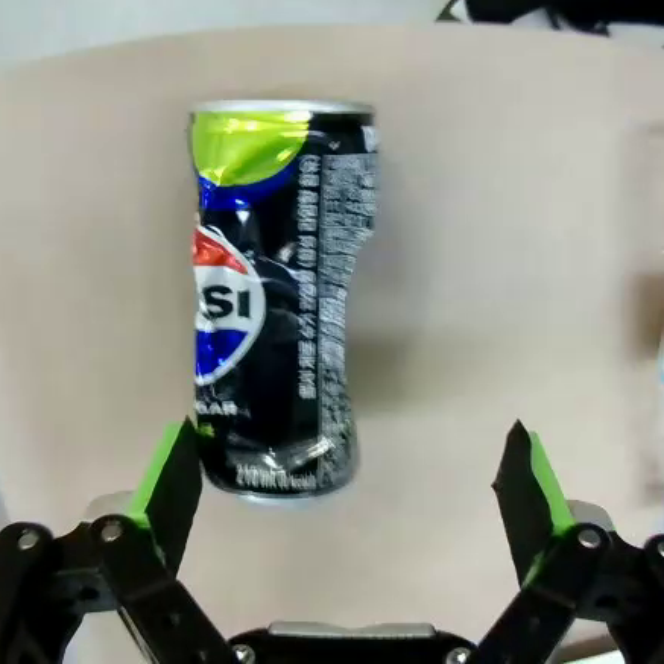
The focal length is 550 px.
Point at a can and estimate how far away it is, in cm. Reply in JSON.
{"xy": [274, 300], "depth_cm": 13.7}
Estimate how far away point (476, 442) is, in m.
0.203
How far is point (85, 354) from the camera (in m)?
0.176
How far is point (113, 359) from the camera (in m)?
0.178
